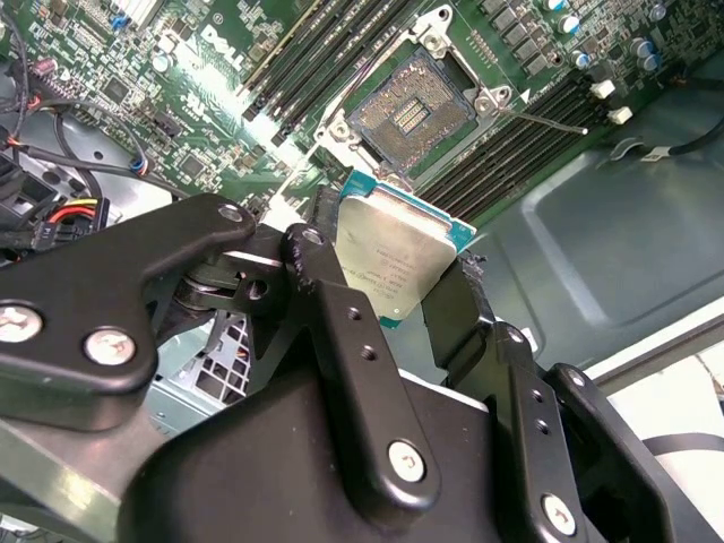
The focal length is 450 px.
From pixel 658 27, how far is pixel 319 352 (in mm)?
270

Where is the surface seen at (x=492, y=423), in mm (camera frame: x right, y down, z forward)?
(27, 31, 90)

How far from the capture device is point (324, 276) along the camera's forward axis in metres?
0.099

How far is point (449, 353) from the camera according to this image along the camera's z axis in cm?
13.0

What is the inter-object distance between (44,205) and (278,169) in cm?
12.9

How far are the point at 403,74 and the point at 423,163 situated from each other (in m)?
0.055

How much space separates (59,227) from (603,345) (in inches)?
10.16

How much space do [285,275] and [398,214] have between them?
0.153 feet

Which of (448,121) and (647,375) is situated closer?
(647,375)

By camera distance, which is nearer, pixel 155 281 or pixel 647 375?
pixel 155 281

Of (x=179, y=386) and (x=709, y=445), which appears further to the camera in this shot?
(x=709, y=445)

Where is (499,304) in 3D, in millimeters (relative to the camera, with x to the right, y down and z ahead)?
(78, 20, 249)

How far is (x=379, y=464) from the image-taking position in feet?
0.197

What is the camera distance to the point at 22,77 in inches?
9.90

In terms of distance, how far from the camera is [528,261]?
255mm

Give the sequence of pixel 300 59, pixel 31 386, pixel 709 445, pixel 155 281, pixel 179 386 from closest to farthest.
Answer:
pixel 31 386
pixel 155 281
pixel 300 59
pixel 179 386
pixel 709 445

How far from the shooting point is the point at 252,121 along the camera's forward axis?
0.269 m

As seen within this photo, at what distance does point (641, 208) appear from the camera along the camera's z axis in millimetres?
223

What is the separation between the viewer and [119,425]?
0.061m

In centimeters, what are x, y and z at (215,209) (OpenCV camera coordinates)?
(-3.3, -1.4, 10.3)

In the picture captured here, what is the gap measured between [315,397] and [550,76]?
0.248m

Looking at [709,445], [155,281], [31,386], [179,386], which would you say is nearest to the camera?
[31,386]

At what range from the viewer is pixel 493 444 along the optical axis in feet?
0.278
